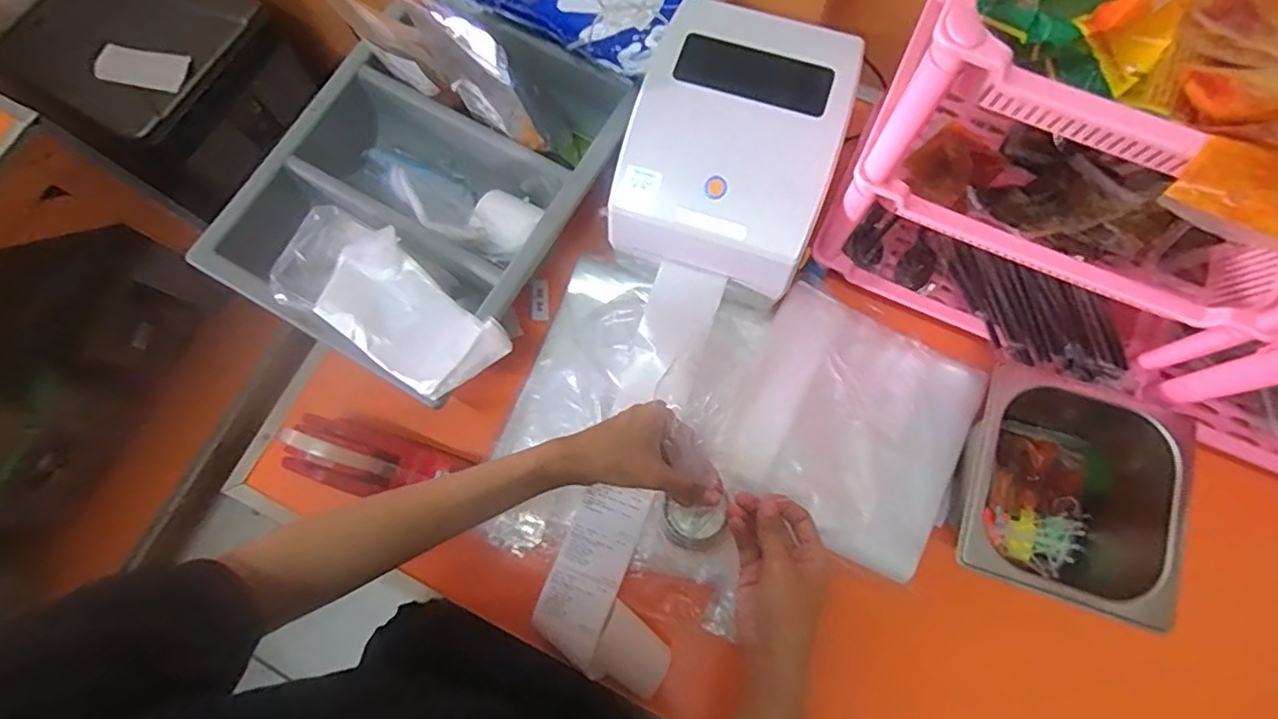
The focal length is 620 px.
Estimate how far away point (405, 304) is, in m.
0.527
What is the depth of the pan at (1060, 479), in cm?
53.2
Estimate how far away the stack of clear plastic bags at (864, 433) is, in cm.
57.4
